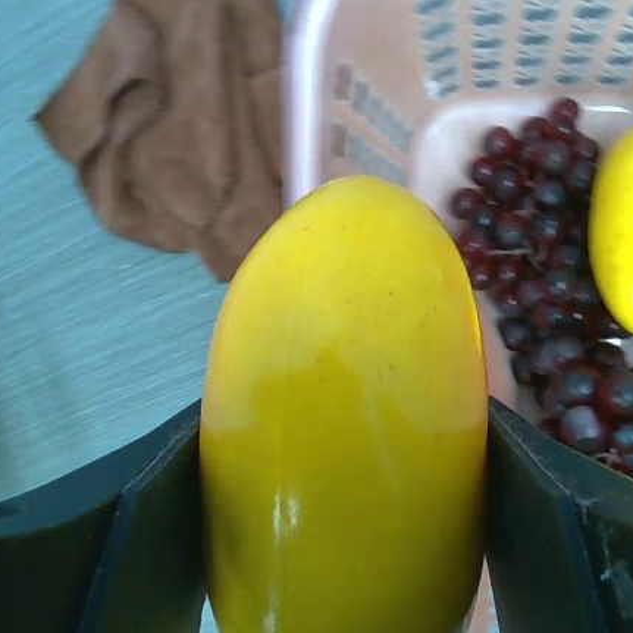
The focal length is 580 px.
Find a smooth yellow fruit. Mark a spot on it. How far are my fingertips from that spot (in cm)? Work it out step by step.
Where the fingertips would meet: at (349, 403), depth ≈ 14.9 cm
Smooth yellow fruit: at (344, 431), depth ≈ 9.3 cm
Forward = object depth - fingertip depth = 9.3 - 14.9 = -5.6 cm
Right of the fingertips ≈ 0.0 cm
Down from the fingertips ≈ -0.2 cm
Distance = sqrt(forward^2 + right^2 + down^2) = sqrt((-5.6)^2 + 0.0^2 + (-0.2)^2) = 5.6 cm
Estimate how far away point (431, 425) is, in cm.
9.7
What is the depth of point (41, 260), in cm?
42.8
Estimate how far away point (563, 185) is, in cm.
29.7
